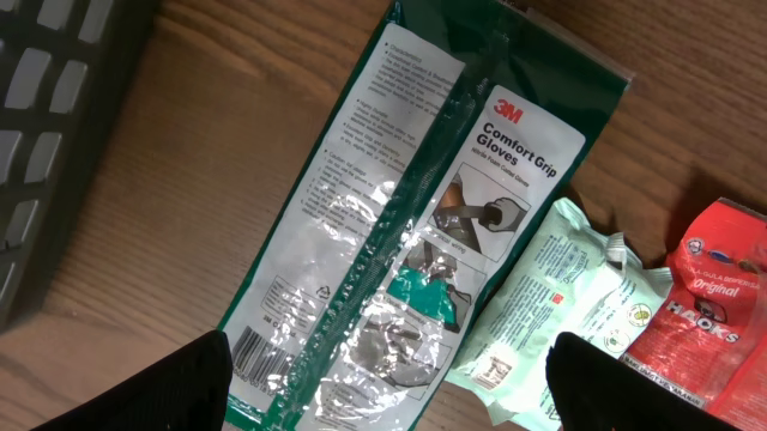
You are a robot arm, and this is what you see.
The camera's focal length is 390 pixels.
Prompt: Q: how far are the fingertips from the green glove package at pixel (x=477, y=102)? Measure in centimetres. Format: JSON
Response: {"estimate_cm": 15.8}

